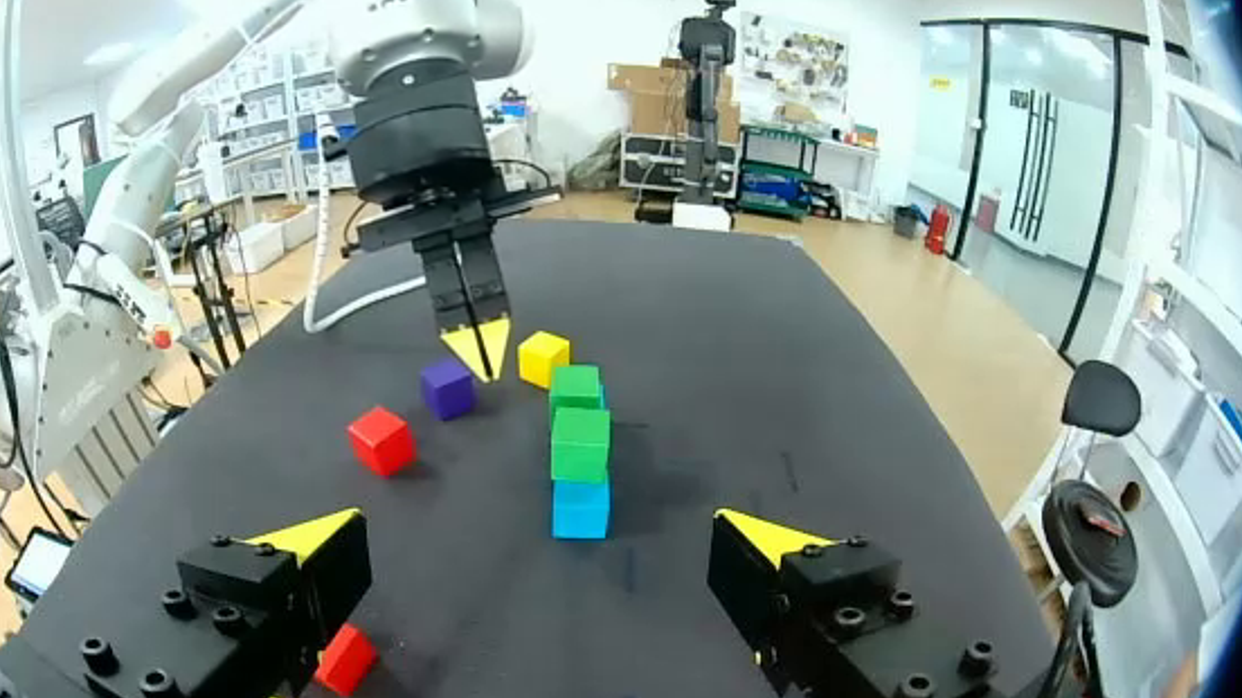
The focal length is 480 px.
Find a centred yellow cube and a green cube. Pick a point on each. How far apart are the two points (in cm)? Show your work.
Centred yellow cube: at (545, 350), depth ≈ 37.5 cm
Green cube: at (579, 428), depth ≈ 25.0 cm
Offset in the image plane ≈ 4.7 cm
Depth offset = 37.5 - 25.0 = 12.5 cm
Total distance = √(offset in the image plane² + depth offset²) = √(4.7² + 12.5²) = 13.4 cm
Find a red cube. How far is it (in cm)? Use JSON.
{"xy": [379, 435], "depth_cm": 28.4}
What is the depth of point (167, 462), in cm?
27.8
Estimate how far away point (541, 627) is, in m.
0.208
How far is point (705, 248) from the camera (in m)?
0.662
